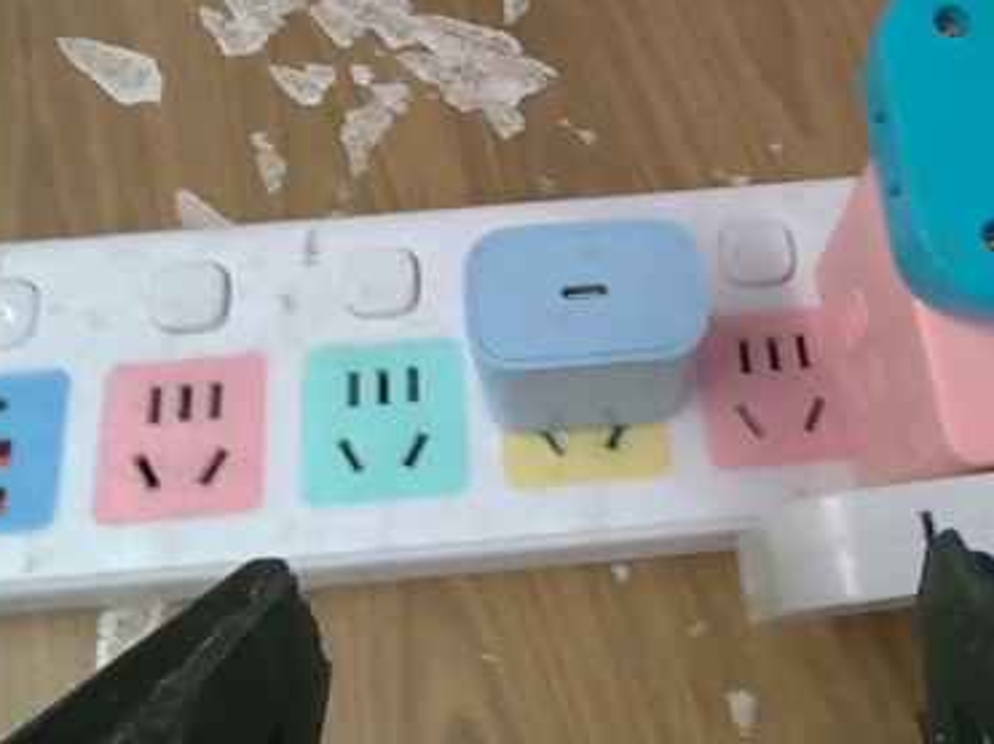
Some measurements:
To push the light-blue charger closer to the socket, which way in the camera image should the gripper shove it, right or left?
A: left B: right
A: left
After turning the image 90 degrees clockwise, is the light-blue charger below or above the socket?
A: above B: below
B: below
